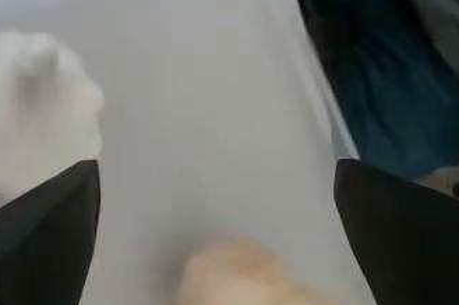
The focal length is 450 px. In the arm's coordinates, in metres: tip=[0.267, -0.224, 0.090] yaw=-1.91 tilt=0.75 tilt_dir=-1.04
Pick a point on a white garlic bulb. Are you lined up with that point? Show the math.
White garlic bulb: at (11, 126)
Spot straight below the gripper: (89, 193)
Offset right in the image ≈ -0.033 m
Offset up in the image ≈ 0.024 m
Image right, in the arm's axes = (cos(yaw), sin(yaw)) = (cos(-1.91), sin(-1.91)) = (-0.333, -0.943)
Image up, in the arm's axes = (-sin(yaw), cos(yaw)) = (0.943, -0.333)
Move = offset right × image right + offset up × image up = -0.033 × (-0.333, -0.943) + 0.024 × (0.943, -0.333) = (0.034, 0.023) m
New position = tip + move = (0.267, -0.224) + (0.034, 0.023) = (0.301, -0.201) m
Distance to move = √(0.034² + 0.023²) = 0.041 m
Lined up (within 0.02 m)? 0.041 ≥ 0.02, so no
